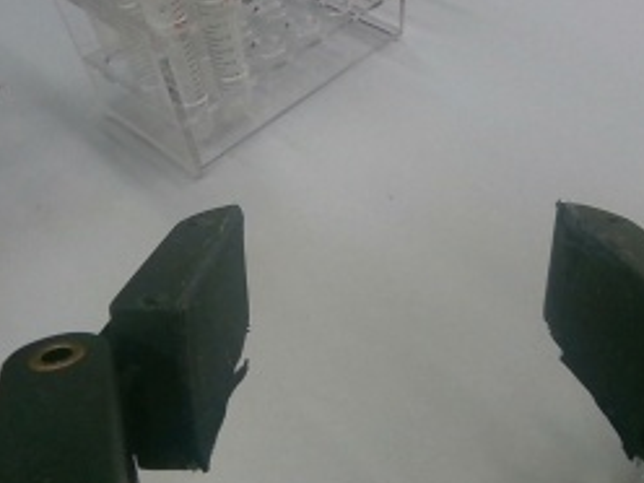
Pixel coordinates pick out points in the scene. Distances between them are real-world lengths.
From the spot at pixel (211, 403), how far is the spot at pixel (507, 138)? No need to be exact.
approximately 229 mm
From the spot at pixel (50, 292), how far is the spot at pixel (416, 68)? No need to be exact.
approximately 213 mm
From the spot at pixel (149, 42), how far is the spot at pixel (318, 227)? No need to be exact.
approximately 98 mm
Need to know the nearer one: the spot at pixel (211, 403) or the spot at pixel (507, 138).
the spot at pixel (211, 403)
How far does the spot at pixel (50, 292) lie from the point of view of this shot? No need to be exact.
approximately 236 mm
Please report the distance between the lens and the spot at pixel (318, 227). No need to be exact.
approximately 246 mm
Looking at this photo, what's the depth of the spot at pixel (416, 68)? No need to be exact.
approximately 311 mm
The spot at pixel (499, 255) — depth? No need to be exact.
approximately 228 mm
